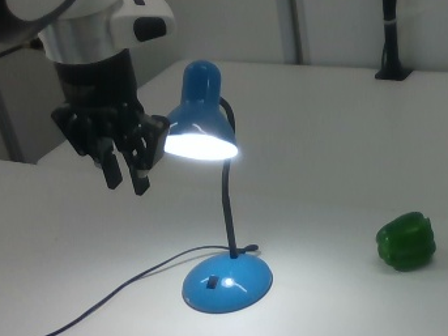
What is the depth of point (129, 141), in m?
0.861
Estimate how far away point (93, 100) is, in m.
0.794
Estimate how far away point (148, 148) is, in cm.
84.0
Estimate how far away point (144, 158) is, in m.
0.853
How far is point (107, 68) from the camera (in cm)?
77.9
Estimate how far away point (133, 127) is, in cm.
83.4
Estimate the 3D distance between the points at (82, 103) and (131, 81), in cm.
5.4
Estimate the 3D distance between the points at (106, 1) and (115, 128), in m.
0.140
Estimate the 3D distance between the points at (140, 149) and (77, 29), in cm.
17.1
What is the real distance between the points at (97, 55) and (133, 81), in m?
0.064
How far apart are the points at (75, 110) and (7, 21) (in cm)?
20.5
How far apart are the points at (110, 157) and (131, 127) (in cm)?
7.8
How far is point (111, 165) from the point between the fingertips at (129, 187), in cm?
3.3
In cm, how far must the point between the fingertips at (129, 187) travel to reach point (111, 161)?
3.7
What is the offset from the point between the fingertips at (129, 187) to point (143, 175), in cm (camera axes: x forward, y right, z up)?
-3.3, 2.2, 1.1
